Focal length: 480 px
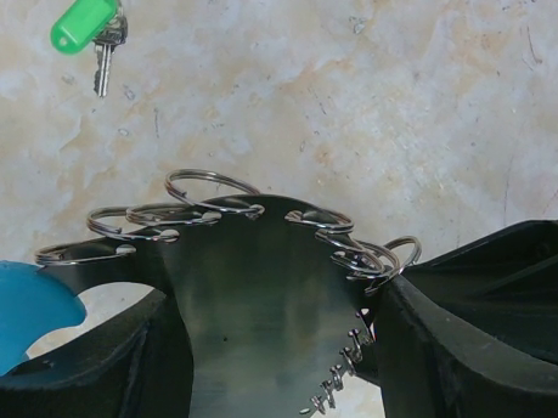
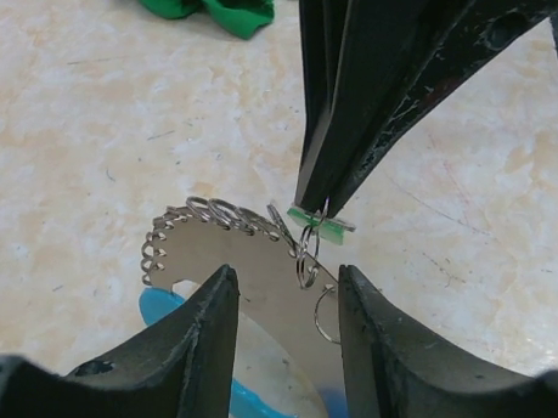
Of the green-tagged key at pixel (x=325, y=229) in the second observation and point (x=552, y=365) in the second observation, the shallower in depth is the green-tagged key at pixel (x=325, y=229) in the second observation.
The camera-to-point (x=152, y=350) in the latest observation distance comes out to 8.2 centimeters.
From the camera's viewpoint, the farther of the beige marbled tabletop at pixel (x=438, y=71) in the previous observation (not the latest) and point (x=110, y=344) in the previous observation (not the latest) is the beige marbled tabletop at pixel (x=438, y=71) in the previous observation (not the latest).
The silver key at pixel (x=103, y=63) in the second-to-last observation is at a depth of 30.3 centimeters.
